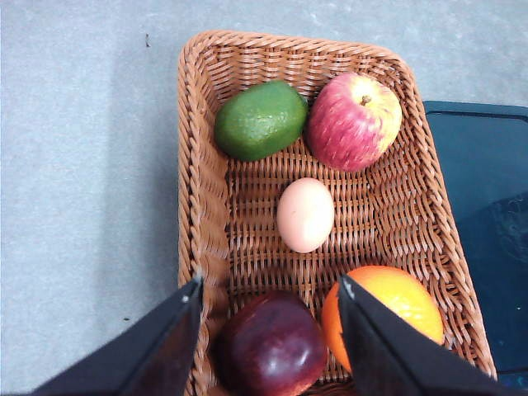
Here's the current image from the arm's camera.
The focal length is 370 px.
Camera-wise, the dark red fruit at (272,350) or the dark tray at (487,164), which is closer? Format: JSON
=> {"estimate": "dark red fruit"}
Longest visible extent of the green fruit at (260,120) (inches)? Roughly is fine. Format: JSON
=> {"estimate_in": 3}
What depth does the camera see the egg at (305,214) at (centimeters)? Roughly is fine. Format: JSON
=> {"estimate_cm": 27}
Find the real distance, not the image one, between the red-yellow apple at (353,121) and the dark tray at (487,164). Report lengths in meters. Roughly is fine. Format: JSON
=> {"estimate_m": 0.19}
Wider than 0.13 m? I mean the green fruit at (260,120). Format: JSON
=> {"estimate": false}
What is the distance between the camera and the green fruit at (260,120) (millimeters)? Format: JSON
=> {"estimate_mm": 278}
